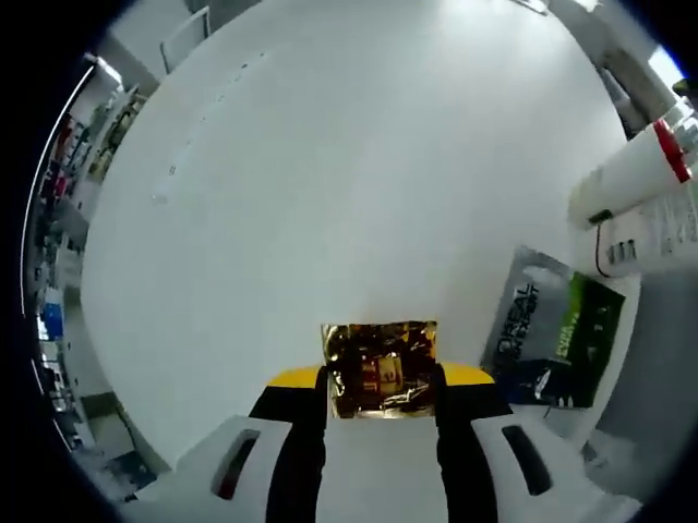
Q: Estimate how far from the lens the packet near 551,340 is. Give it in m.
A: approximately 0.132 m
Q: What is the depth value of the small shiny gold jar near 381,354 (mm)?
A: approximately 113 mm
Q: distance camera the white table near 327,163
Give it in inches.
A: approximately 6.7 in
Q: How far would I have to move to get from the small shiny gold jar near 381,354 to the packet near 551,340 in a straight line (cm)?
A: approximately 13.7 cm
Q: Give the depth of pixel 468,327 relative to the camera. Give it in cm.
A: approximately 14.4 cm
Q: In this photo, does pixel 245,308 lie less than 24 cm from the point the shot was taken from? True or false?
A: true
